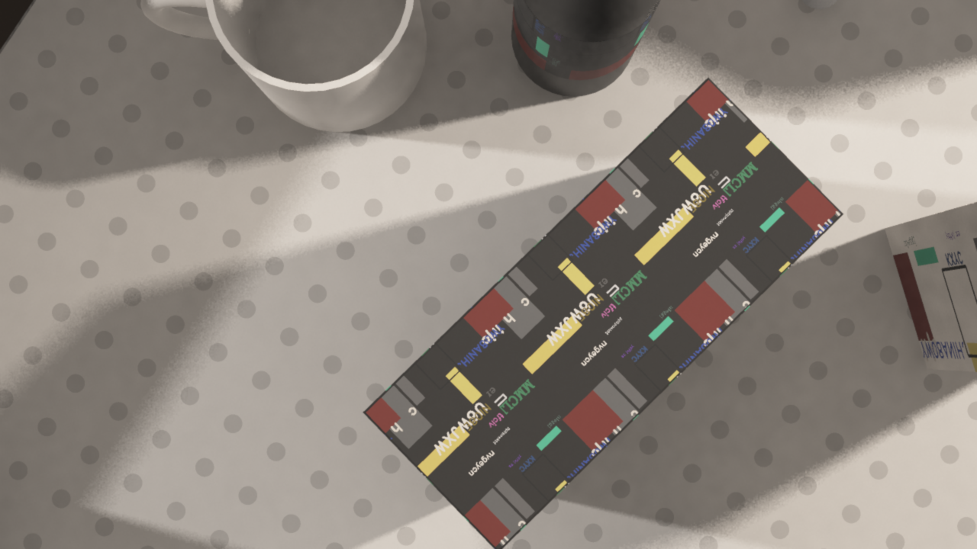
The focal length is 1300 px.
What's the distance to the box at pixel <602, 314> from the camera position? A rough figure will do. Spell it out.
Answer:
Forty-two centimetres.
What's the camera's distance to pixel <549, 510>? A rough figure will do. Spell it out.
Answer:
Sixty-two centimetres.
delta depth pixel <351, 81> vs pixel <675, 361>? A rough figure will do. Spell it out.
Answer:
Ten centimetres.
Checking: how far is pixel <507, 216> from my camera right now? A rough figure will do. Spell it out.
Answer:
Sixty-two centimetres.
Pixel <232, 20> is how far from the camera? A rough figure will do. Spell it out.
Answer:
Fifty-seven centimetres.
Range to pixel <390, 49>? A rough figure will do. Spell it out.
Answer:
Fifty-two centimetres.
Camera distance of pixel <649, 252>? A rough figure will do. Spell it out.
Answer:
Forty-two centimetres.
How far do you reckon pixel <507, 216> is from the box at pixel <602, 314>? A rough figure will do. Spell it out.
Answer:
Twenty-one centimetres.
